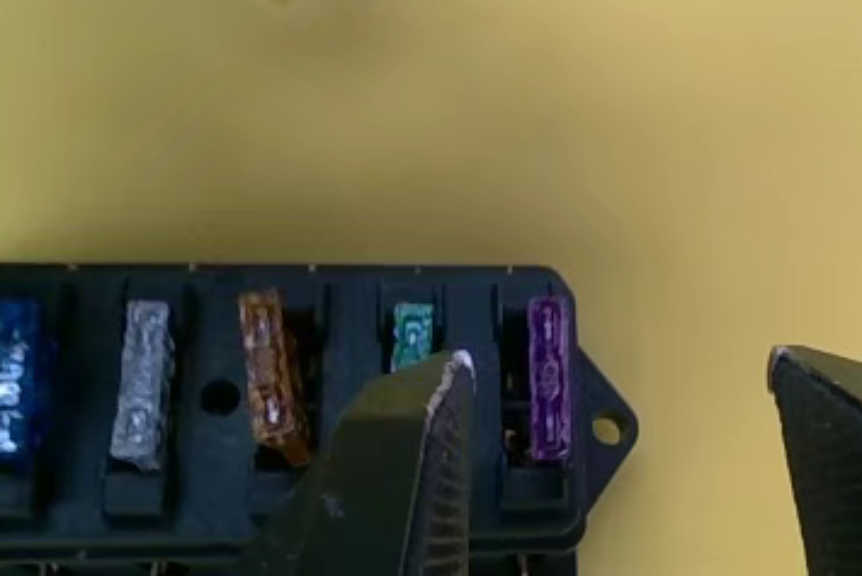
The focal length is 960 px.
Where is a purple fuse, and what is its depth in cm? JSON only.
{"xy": [547, 309], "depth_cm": 12.9}
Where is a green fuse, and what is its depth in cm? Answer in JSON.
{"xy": [411, 317], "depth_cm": 12.7}
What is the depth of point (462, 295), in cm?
13.1
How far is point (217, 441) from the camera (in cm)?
12.4
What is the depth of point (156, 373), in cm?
12.3
